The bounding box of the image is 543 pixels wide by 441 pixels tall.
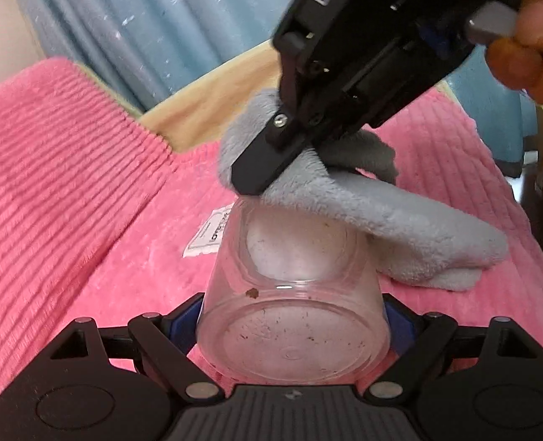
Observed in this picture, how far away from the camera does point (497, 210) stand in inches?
7.77

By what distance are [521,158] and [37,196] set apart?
1.058 meters

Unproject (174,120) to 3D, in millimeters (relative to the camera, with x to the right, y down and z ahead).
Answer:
(-215, -217, 631)

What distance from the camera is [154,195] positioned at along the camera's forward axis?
57.5 cm

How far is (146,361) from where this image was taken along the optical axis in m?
0.077

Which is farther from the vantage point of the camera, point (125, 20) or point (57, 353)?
point (125, 20)

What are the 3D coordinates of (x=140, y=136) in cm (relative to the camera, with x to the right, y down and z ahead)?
(-29.1, -18.3, 62.6)

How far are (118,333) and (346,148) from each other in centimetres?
13.8

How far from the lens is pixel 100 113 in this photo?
56.6 centimetres

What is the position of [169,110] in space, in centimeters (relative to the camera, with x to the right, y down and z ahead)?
(-22.3, -23.6, 62.0)

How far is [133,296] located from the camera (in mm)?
315

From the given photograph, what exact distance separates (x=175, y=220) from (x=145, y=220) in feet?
0.334

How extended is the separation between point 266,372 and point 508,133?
0.808 meters

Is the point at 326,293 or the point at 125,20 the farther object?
the point at 125,20

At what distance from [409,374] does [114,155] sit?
2.044 feet

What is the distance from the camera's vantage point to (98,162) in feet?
1.689

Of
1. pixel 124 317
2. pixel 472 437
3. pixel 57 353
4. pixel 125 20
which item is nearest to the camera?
pixel 472 437

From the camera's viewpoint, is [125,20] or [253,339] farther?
[125,20]

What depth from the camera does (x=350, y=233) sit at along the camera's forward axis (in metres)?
0.134

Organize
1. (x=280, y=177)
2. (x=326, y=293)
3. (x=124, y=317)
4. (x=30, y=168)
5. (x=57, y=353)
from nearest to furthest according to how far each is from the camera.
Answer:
(x=57, y=353) → (x=326, y=293) → (x=280, y=177) → (x=124, y=317) → (x=30, y=168)

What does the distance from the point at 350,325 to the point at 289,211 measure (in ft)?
0.188

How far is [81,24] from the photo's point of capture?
1.920 feet

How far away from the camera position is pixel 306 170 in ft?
0.436
